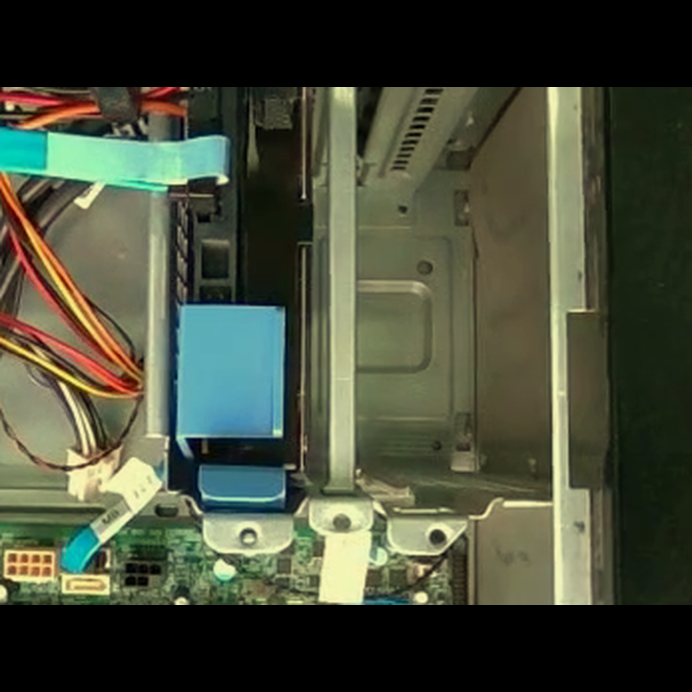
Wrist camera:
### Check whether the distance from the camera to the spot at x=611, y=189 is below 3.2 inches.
No.

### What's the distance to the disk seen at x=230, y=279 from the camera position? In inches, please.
6.3 inches.

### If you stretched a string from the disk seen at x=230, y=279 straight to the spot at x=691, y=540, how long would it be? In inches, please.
3.8 inches.

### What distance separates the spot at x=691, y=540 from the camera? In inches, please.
5.5 inches.

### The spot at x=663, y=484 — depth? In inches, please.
5.5 inches.

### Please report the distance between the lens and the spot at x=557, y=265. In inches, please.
5.9 inches.

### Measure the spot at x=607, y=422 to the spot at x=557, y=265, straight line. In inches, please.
1.2 inches.

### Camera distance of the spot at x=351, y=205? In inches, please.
6.4 inches.

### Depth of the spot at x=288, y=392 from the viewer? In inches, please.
6.2 inches.

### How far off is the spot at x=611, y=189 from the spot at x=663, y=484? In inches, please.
2.0 inches.

